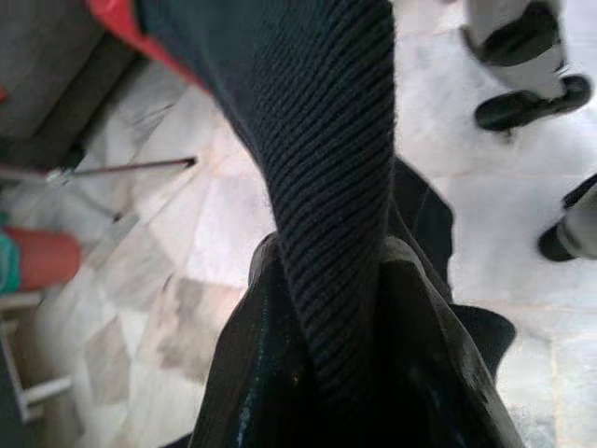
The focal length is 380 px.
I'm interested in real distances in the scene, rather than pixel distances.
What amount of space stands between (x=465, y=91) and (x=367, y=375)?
881 mm

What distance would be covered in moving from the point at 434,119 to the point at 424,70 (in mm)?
116

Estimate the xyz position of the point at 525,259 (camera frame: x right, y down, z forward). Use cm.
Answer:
(43.5, 7.2, 73.7)

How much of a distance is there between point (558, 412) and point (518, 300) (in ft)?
0.690

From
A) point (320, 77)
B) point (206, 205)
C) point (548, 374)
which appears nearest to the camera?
point (320, 77)

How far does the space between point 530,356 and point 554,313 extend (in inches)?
3.72

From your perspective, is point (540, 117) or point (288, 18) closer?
point (288, 18)

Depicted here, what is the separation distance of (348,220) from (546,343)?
0.833 m

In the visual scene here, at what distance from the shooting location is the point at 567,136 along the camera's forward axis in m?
0.716

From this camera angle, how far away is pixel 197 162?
1.152 m

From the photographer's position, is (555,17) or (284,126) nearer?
(284,126)

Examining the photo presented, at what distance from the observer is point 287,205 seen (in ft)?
0.198

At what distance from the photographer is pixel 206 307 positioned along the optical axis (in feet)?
3.697

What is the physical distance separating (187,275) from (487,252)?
0.837 meters

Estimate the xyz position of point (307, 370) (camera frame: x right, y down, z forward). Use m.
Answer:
(0.001, 0.021, 0.055)

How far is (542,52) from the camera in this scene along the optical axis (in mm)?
453

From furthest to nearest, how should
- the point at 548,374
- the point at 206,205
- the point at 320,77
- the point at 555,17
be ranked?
the point at 206,205, the point at 548,374, the point at 555,17, the point at 320,77

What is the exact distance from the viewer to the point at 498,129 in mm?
769

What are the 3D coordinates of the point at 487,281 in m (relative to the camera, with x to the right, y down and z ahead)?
(0.374, 0.118, 0.765)

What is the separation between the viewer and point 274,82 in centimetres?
6.2

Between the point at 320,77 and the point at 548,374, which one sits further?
the point at 548,374

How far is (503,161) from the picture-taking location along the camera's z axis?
30.16 inches

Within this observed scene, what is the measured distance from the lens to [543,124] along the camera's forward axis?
0.736 meters
